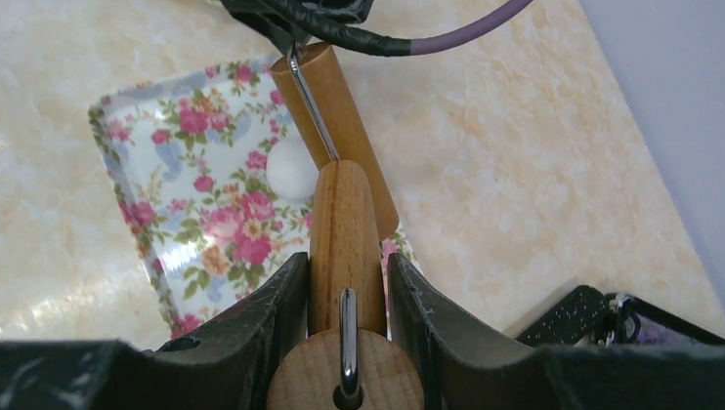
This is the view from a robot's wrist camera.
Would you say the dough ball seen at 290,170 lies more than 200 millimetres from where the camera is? Yes.
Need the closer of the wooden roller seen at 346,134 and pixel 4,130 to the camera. The wooden roller seen at 346,134.
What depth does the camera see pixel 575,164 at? About 49.9 centimetres.
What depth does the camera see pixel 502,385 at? About 3.2 centimetres.
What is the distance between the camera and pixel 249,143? About 37.8 centimetres.
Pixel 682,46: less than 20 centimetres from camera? No.
